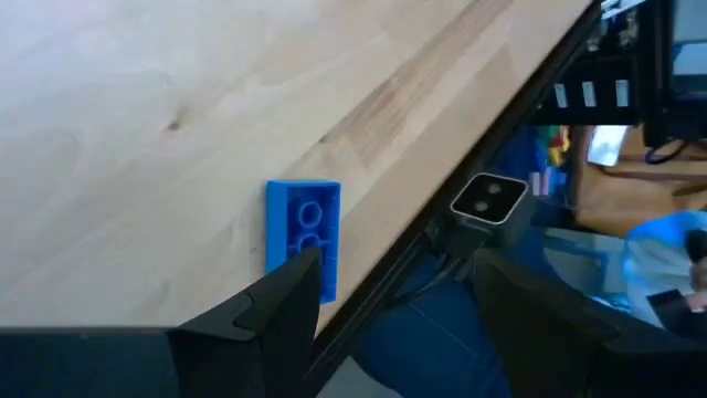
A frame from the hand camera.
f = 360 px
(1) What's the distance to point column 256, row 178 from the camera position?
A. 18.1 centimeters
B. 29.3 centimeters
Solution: A
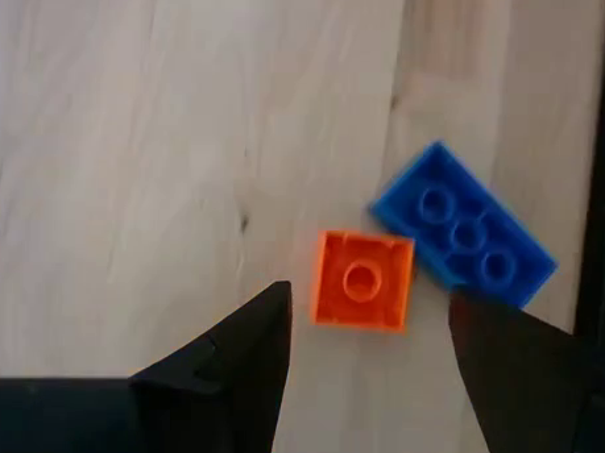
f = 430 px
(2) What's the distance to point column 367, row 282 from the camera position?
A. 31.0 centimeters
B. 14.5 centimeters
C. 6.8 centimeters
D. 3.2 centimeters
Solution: B
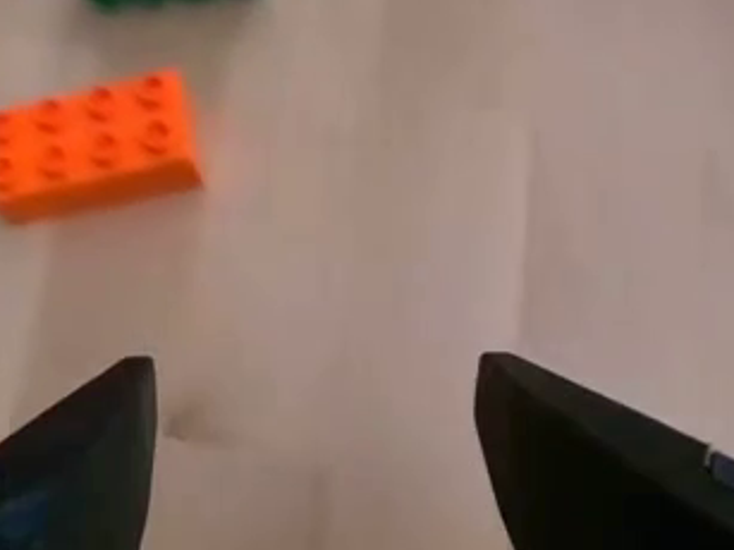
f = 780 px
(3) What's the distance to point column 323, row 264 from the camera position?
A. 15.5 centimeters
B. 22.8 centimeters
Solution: B
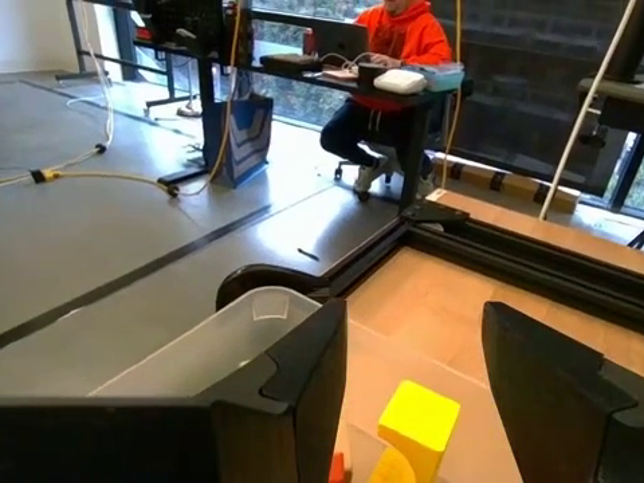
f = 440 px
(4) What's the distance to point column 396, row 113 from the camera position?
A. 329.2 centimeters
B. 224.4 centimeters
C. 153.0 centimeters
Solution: B
